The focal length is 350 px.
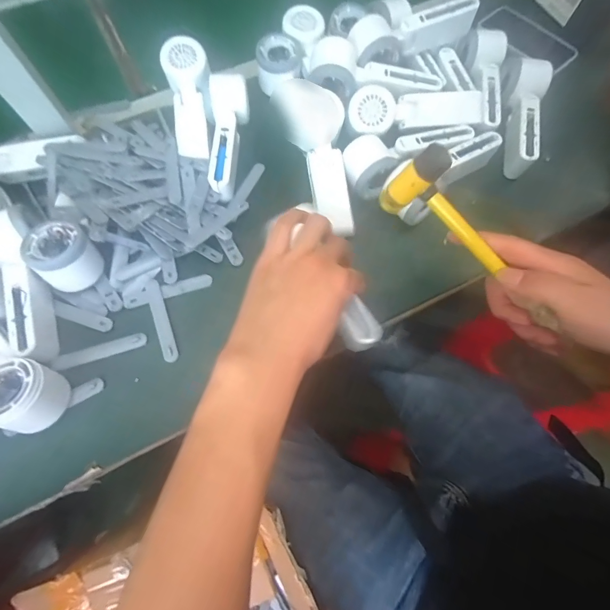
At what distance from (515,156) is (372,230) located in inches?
7.93

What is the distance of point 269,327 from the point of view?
9.57 inches

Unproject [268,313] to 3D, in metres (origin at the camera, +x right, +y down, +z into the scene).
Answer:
(-0.026, 0.006, 0.248)

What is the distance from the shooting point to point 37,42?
63.1cm

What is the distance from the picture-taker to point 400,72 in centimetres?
43.0

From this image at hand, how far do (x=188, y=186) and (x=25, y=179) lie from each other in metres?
0.202

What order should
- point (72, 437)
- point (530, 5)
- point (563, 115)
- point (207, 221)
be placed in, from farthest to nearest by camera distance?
point (530, 5), point (563, 115), point (207, 221), point (72, 437)

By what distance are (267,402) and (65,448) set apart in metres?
0.235

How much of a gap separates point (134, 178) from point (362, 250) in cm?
27.7

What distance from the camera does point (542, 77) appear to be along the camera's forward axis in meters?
0.447

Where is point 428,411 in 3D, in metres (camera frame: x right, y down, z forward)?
(0.190, 0.163, 0.538)

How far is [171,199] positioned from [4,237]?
0.559 ft

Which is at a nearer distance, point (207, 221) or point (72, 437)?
point (72, 437)

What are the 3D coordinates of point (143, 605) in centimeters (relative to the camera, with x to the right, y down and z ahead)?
(-8.4, 15.6, 18.2)

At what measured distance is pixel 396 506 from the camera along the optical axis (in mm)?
440

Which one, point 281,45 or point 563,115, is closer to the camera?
point 281,45

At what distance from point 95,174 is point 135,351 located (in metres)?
0.210

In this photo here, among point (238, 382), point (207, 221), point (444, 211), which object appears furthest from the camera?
point (207, 221)

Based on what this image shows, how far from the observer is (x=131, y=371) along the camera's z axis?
356 millimetres

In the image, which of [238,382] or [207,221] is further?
[207,221]

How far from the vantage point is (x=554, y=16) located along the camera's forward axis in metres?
0.561

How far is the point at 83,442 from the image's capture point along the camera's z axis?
0.327 m

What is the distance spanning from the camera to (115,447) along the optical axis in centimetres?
33.1
